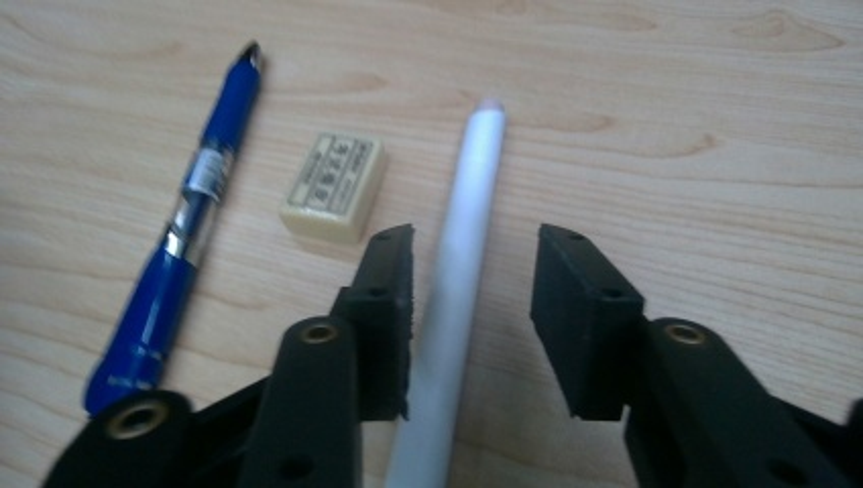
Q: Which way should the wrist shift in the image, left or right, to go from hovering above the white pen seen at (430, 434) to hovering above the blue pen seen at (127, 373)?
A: Left.
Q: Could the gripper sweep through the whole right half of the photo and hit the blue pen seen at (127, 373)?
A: No.
